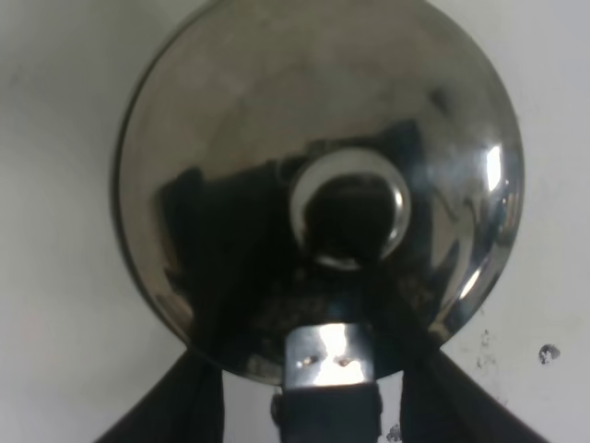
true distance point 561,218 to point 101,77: 15.7 cm
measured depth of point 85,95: 17.6 cm
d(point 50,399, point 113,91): 10.0 cm
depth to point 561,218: 19.1 cm
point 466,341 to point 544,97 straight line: 8.6 cm
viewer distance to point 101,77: 17.6 cm
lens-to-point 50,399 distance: 18.2 cm
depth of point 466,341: 19.2 cm
